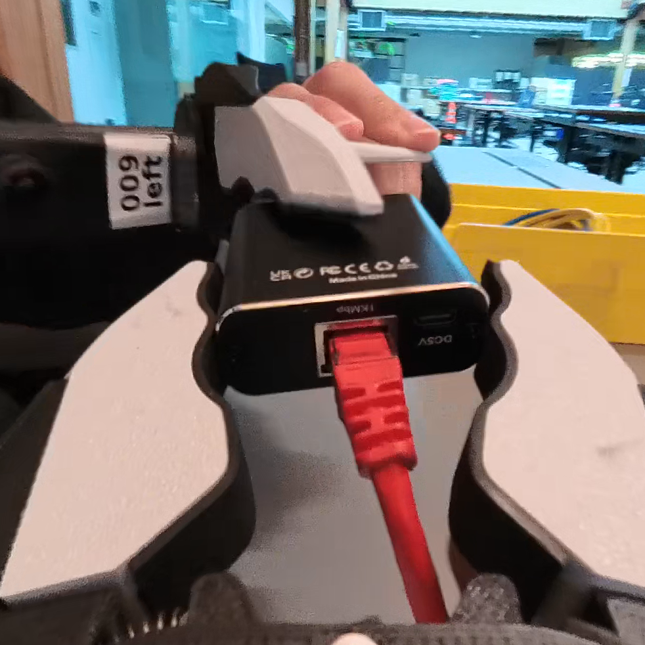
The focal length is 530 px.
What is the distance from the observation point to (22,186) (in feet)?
0.654

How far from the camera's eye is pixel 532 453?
7.5cm

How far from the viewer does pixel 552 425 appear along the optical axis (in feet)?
0.261

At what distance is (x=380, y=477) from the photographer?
0.097 meters

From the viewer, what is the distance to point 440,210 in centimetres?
23.8

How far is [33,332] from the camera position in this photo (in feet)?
1.765

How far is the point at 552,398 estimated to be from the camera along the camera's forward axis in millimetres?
84

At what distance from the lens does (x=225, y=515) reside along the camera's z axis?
7.3cm

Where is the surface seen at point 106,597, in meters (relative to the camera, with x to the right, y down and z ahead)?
(-0.024, 0.031, 0.063)

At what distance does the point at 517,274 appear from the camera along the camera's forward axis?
0.115 meters

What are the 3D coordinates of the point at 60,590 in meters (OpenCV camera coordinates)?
(-0.029, 0.030, 0.064)

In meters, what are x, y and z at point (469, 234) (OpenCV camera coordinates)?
(0.122, -0.072, 0.417)
